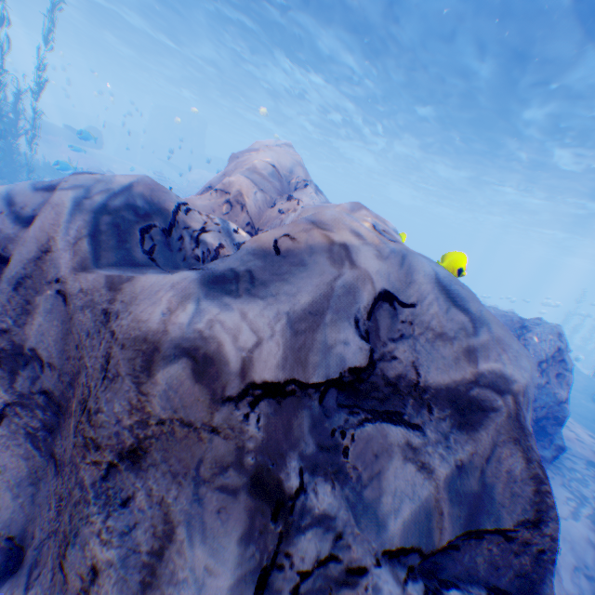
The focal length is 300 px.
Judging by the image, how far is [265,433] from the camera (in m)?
1.66

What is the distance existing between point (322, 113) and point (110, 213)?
98.9ft

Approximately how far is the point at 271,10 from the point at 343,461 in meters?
20.8

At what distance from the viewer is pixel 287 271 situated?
2.12 m

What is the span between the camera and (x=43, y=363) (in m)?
2.33

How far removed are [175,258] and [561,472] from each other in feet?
29.5

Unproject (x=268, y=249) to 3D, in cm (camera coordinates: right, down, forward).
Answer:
(-22, -36, 224)

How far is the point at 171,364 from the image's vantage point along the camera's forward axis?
5.34ft

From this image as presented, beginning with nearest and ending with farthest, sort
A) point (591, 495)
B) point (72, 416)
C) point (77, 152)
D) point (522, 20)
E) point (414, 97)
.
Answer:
point (72, 416)
point (591, 495)
point (522, 20)
point (77, 152)
point (414, 97)

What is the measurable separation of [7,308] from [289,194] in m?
4.47

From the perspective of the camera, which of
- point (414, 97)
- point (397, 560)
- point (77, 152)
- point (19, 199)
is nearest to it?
point (397, 560)

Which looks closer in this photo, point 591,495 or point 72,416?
point 72,416

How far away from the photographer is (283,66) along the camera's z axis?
21.0 m

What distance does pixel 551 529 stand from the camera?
1.83 meters

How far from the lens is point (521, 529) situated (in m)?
1.82

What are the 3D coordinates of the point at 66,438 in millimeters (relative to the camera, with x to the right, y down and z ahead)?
(-1694, 1033, 2182)

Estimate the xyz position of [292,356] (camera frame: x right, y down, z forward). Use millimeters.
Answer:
(-31, 360, 1816)

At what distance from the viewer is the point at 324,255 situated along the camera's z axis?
2223 millimetres

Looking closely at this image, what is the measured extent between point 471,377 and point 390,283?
835 mm

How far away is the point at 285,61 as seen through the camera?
2020 cm

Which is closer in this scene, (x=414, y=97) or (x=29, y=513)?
(x=29, y=513)

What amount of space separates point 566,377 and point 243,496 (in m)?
8.85

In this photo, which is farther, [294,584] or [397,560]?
[397,560]
